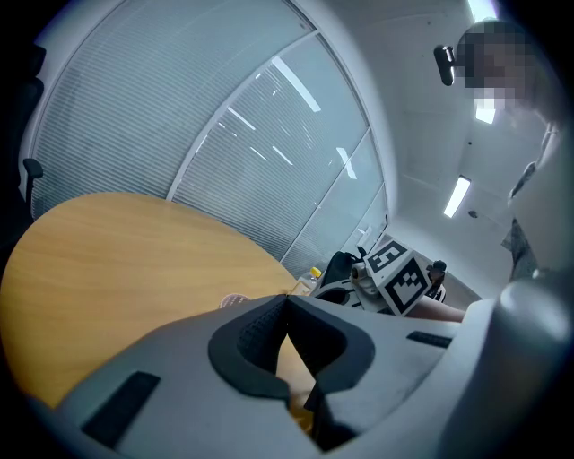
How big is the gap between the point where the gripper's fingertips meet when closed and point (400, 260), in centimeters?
12.7

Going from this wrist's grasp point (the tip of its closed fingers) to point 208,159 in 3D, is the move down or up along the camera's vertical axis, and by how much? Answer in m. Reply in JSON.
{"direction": "up", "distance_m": 0.462}

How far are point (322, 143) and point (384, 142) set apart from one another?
119.4 cm

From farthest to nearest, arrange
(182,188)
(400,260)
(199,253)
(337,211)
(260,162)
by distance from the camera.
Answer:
(337,211) > (260,162) > (182,188) > (199,253) > (400,260)

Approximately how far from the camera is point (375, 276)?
0.472ft

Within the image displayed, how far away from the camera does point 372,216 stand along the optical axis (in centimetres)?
226.3

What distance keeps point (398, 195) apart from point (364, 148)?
2.197 metres

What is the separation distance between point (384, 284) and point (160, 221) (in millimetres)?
650

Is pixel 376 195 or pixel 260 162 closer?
pixel 260 162

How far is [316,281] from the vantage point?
496 mm

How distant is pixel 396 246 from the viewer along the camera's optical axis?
155 millimetres

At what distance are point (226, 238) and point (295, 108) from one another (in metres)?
0.968

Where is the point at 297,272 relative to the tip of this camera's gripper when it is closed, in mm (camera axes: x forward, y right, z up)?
(1586, 137, -490)

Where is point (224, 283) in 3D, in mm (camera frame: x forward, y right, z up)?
(379, -188, -162)

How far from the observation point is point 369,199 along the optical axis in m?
1.861

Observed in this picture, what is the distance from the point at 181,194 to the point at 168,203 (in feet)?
0.392

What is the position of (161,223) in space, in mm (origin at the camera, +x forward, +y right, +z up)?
(399, -461, 27)

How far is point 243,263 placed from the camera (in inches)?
21.93

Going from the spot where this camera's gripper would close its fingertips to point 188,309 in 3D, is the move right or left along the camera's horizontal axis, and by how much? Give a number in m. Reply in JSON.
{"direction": "left", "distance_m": 0.218}

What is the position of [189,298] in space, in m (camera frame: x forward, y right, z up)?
(0.255, -0.222, -0.158)

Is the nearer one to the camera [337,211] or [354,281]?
[354,281]

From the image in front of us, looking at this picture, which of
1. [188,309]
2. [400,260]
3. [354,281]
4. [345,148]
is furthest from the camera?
[345,148]

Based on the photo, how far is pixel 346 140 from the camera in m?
1.103

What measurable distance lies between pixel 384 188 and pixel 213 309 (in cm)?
273.7

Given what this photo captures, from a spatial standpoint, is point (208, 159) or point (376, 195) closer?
point (208, 159)

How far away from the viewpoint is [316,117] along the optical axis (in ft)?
2.791

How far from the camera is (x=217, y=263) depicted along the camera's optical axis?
1.457 ft
